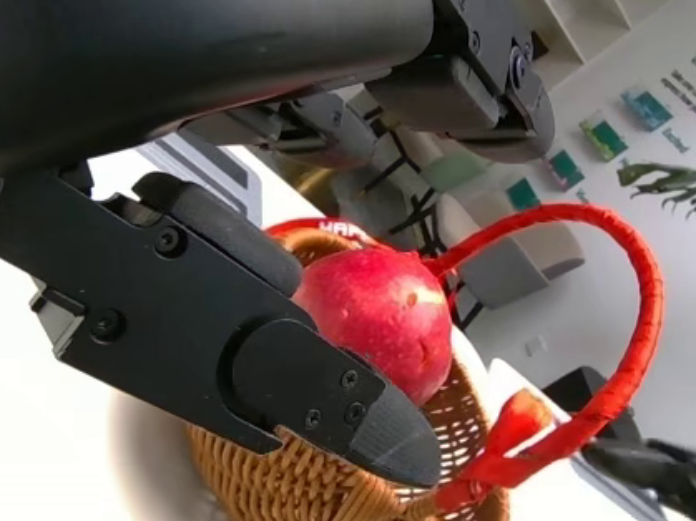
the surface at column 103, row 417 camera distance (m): 0.294
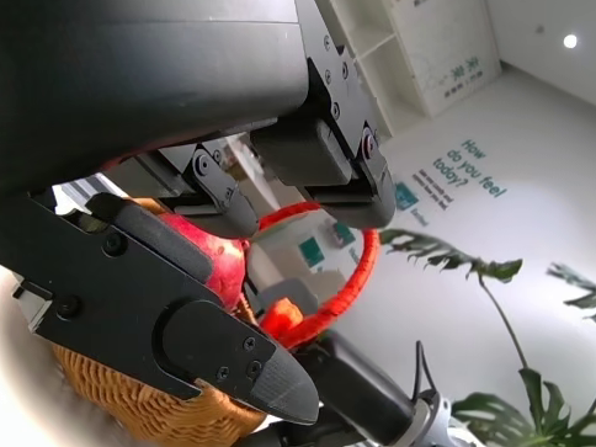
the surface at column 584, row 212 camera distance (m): 2.827
